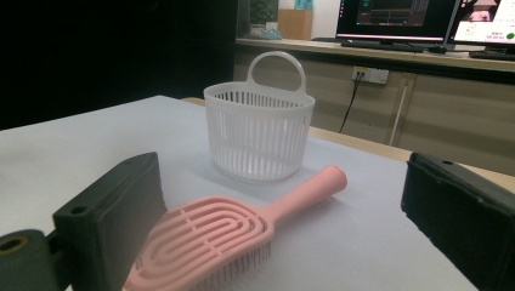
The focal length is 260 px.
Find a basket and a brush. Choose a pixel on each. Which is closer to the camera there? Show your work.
Basket: at (259, 132), depth: about 28.4 cm
Brush: at (225, 233), depth: about 19.3 cm
Comparison: 19.3 < 28.4
Answer: brush
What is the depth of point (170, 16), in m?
1.442
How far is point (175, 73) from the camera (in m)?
1.558
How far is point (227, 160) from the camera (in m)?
0.319
